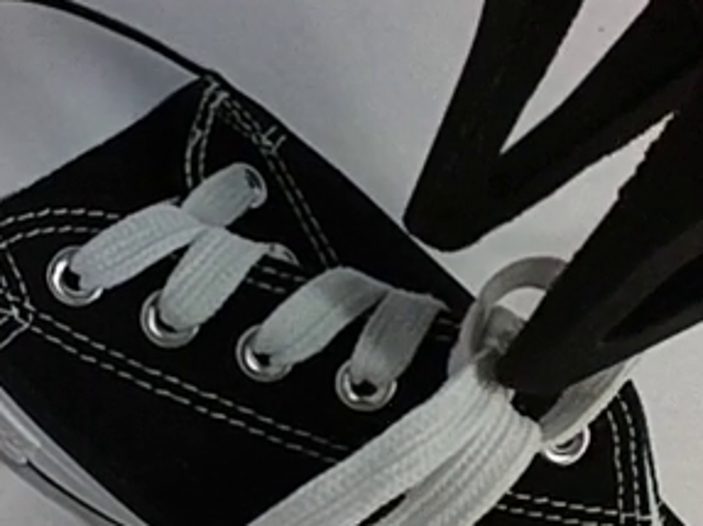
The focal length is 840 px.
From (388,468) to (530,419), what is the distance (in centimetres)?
2.6

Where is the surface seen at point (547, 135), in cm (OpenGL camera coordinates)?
(3.4, 2.2, -14.3)

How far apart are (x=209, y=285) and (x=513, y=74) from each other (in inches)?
2.26

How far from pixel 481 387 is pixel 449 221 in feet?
0.106

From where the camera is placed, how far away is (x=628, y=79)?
0.142 metres

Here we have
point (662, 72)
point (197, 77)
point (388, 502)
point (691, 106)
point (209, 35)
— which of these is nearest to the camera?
point (691, 106)

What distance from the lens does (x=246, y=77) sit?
21.5 cm

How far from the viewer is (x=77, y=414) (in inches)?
5.08

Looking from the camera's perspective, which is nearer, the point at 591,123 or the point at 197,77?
the point at 591,123

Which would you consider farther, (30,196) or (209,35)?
(209,35)

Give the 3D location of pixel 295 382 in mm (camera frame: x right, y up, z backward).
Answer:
(-9, -19, -131)

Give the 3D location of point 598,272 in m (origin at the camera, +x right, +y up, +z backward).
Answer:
(0.031, -0.001, -0.103)

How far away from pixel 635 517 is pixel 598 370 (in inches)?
1.28

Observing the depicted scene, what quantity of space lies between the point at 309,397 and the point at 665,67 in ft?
0.277

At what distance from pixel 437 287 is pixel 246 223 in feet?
0.136

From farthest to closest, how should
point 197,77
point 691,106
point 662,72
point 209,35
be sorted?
1. point 209,35
2. point 197,77
3. point 662,72
4. point 691,106

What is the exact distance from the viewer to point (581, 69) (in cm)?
27.1

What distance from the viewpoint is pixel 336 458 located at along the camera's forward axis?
5.16 inches

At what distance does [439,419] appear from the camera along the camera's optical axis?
4.54 inches

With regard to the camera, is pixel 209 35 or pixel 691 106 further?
pixel 209 35

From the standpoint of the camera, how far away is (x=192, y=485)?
0.129 m

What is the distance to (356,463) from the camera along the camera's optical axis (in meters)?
0.111

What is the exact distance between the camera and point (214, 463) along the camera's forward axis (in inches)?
5.11
